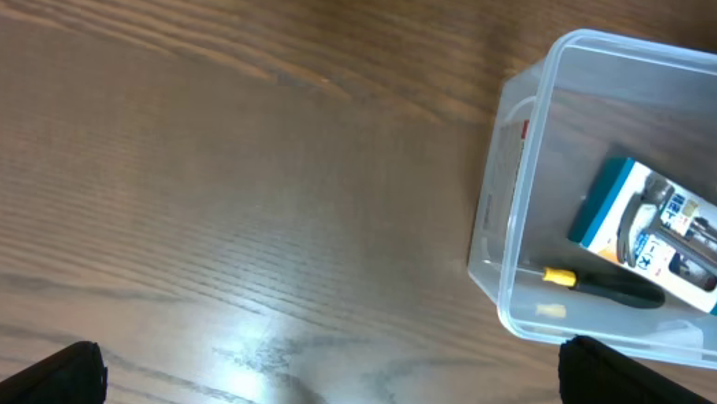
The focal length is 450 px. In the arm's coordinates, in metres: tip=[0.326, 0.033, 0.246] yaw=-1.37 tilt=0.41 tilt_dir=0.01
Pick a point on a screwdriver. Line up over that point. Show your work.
Screwdriver: pixel (631, 291)
Where the gripper would land: (319, 226)
Gap right in the image ~ 0.255 m
Gap up in the image ~ -0.052 m
Image right, in the arm's axes = (cos(yaw), sin(yaw)) = (cos(-1.37), sin(-1.37)) = (0.199, -0.980)
Image up, in the arm's axes = (-sin(yaw), cos(yaw)) = (0.980, 0.199)
Move = gap right * image right + gap up * image up = 0.255 * (0.199, -0.980) + (-0.052) * (0.980, 0.199) = (0.000, -0.260) m
Target = tip + move = (0.326, 0.033) + (0.000, -0.260) = (0.326, -0.227) m
Length of the move = sqrt(0.000**2 + (-0.260)**2) = 0.260 m
Lined up already (within 0.02 m)? 0.260 >= 0.02, so no
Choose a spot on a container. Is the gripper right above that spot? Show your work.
Container: pixel (669, 106)
Where the gripper would land: (319, 226)
Gap right in the image ~ 0.284 m
Gap up in the image ~ 0.099 m
Image right, in the arm's axes = (cos(yaw), sin(yaw)) = (cos(-1.37), sin(-1.37)) = (0.199, -0.980)
Image up, in the arm's axes = (-sin(yaw), cos(yaw)) = (0.980, 0.199)
Move = gap right * image right + gap up * image up = 0.284 * (0.199, -0.980) + 0.099 * (0.980, 0.199) = (0.154, -0.259) m
Target = tip + move = (0.326, 0.033) + (0.154, -0.259) = (0.480, -0.226) m
Length of the move = sqrt(0.154**2 + (-0.259)**2) = 0.301 m
Lined up (within 0.02 m)? 0.301 >= 0.02, so no
